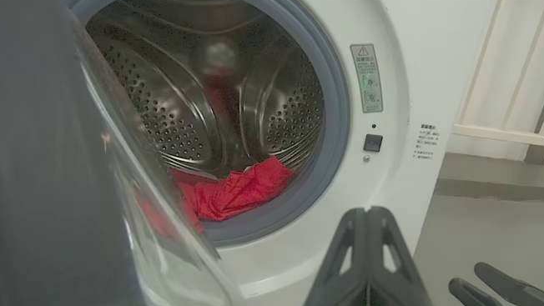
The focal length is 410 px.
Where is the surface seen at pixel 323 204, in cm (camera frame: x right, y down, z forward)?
(6.6, 6.7, 51.7)

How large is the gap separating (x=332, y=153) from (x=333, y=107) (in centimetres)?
5.7

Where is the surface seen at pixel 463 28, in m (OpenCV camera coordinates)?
(0.206, -0.137, 0.414)

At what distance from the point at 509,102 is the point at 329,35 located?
1343 millimetres

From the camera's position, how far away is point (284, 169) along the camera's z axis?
0.552 meters

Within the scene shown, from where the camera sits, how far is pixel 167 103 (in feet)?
2.728

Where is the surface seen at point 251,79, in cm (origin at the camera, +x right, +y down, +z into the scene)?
(-3.3, -13.7, 80.5)

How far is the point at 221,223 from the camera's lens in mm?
554

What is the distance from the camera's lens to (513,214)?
131.1 centimetres

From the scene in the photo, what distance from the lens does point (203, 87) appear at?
81.7 centimetres

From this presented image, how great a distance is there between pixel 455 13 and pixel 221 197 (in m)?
0.364

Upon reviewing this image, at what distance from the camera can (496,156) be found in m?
1.649

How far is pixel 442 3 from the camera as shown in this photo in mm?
405

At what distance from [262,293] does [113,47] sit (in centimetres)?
51.2

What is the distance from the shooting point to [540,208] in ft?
4.500

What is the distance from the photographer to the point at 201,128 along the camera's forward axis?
84.8cm

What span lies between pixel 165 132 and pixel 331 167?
45.3 cm

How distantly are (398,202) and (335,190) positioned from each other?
8.2 cm
